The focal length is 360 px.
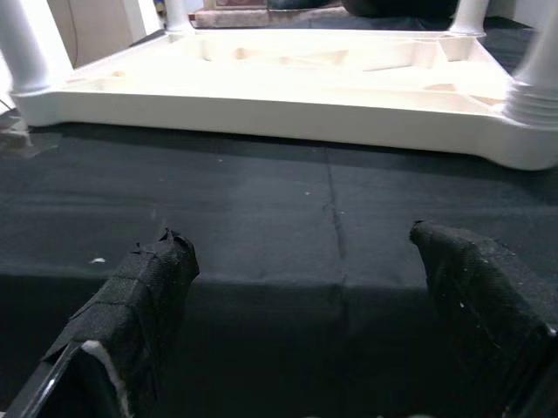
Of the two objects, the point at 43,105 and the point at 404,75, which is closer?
the point at 43,105

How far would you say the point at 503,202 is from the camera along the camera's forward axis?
0.218m

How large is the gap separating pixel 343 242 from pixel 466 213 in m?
0.079

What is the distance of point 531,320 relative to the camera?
6.1 centimetres

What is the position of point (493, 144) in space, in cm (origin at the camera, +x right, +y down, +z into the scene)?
(15.3, -4.5, 25.6)

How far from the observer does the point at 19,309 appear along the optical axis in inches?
7.05

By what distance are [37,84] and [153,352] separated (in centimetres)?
35.9

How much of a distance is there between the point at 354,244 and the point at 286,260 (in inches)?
1.48

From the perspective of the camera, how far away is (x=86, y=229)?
206 millimetres

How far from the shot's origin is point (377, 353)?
16.4 centimetres

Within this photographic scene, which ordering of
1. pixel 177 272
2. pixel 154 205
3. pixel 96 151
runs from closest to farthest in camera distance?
pixel 177 272 < pixel 154 205 < pixel 96 151

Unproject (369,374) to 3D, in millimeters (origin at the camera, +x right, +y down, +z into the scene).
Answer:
(42, 79, 168)

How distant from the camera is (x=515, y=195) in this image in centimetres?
22.4

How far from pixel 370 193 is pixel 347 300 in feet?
0.291

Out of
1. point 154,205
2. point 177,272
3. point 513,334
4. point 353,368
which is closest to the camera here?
point 513,334

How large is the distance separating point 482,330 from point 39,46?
410 millimetres

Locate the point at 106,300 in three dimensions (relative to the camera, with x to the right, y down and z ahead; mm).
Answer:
(-33, 17, 67)

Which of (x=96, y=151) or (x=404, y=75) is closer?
(x=96, y=151)

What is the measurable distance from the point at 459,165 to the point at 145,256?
0.800ft

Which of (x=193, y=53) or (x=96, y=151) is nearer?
(x=96, y=151)

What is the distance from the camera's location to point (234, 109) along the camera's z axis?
0.298m

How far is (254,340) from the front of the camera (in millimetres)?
171

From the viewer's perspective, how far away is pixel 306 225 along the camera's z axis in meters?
0.202
